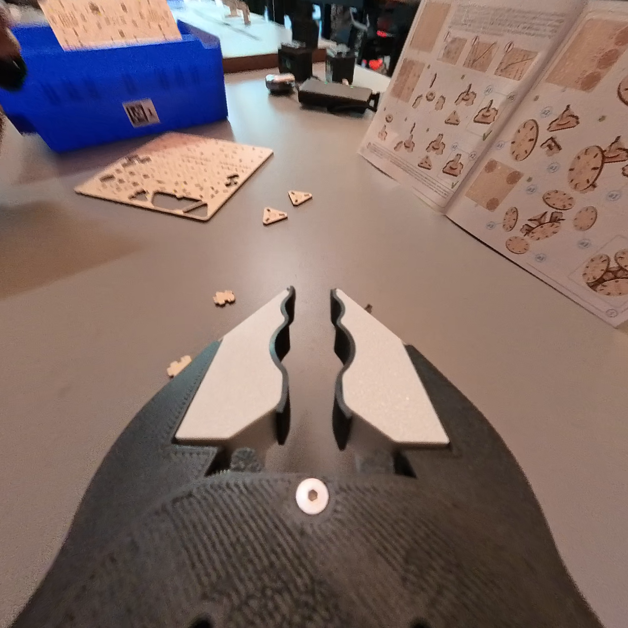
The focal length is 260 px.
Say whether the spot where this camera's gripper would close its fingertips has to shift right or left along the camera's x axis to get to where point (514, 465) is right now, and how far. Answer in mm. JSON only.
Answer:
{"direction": "right", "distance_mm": 45}

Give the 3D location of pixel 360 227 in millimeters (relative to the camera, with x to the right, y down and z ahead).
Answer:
(51, -94, 287)

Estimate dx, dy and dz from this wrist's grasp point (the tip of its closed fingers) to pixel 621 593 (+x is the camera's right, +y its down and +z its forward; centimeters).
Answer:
(14.5, 14.6, -2.8)

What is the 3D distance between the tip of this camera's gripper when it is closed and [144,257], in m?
0.195

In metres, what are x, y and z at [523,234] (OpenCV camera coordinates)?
(0.196, -0.074, 0.247)

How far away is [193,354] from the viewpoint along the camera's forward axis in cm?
19.3

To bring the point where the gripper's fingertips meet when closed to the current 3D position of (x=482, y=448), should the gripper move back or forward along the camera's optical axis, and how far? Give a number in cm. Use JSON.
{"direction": "back", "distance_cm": 9.1}

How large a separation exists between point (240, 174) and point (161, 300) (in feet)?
0.693

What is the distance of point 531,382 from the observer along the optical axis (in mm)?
185

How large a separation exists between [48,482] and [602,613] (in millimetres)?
283

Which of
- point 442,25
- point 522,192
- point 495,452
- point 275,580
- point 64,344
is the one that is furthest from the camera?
point 442,25

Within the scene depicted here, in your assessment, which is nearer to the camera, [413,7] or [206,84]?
[206,84]

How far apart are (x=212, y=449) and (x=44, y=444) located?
172 mm

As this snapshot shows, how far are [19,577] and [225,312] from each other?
169 mm

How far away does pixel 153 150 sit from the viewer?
379 millimetres

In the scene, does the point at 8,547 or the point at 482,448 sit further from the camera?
the point at 8,547

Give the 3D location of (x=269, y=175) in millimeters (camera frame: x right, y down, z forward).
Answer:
(-59, -184, 350)

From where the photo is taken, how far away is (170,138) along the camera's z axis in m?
0.405

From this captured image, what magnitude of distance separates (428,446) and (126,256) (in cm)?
29.4

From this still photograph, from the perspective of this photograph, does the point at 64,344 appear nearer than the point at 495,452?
No

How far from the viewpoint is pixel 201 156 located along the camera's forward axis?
37.2cm

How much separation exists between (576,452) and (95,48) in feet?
2.015

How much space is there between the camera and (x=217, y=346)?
0.092m

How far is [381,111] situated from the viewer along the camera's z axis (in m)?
0.356

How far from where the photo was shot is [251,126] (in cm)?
44.4

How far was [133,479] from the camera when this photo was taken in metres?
0.056

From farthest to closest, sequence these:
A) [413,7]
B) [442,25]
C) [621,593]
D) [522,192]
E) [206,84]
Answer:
1. [413,7]
2. [206,84]
3. [442,25]
4. [522,192]
5. [621,593]
